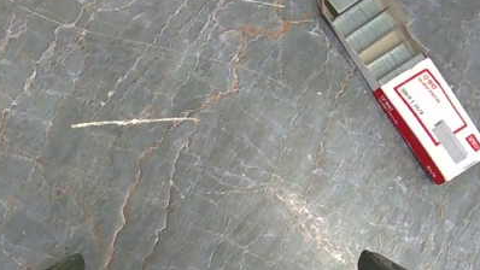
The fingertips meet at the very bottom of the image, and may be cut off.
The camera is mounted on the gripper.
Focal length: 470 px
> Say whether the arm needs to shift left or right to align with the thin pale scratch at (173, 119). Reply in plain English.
Going by the photo, left.
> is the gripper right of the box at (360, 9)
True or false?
False
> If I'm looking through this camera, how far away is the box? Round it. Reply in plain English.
Maybe 0.29 m.
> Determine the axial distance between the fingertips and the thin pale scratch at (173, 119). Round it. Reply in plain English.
I'd say 0.13 m.
